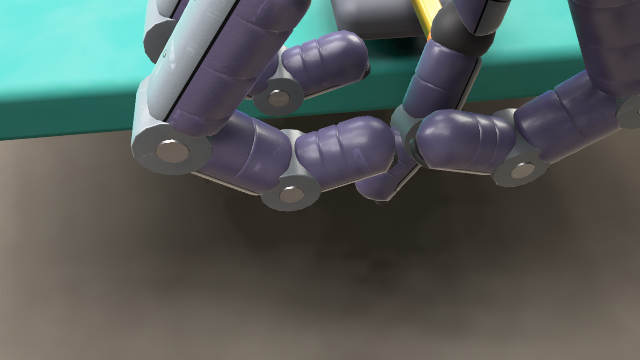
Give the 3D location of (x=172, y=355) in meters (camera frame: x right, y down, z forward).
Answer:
(-0.261, 0.311, 0.901)

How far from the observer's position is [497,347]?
91.9 centimetres

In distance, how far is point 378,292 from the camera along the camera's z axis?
98.2cm

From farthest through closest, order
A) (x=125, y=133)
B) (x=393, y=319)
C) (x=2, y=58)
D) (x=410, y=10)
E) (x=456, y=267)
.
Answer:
1. (x=125, y=133)
2. (x=456, y=267)
3. (x=393, y=319)
4. (x=2, y=58)
5. (x=410, y=10)

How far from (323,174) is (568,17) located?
0.803 feet

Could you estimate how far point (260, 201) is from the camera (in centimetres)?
111.2

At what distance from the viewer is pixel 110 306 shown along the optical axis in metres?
0.96

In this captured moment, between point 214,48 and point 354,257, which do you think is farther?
point 354,257

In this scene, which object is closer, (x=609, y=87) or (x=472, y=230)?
(x=609, y=87)

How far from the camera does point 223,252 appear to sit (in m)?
1.03

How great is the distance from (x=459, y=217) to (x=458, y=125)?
3.206 feet

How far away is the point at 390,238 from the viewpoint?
3.472 feet

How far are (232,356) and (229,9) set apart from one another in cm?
87.9

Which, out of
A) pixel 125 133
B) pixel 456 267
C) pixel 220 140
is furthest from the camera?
pixel 125 133

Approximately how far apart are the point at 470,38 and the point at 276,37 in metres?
0.09

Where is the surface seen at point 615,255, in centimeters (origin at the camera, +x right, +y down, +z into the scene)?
(60.6, 15.5, 104.2)

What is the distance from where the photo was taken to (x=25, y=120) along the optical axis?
0.931ft

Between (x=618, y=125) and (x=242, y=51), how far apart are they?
0.385ft

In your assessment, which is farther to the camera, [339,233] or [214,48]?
[339,233]

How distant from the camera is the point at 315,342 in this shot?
91.9 centimetres

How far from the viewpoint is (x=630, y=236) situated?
107.1 centimetres

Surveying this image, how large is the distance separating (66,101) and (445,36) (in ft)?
0.68

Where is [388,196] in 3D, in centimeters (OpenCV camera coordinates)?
(2.8, 0.7, 20.9)
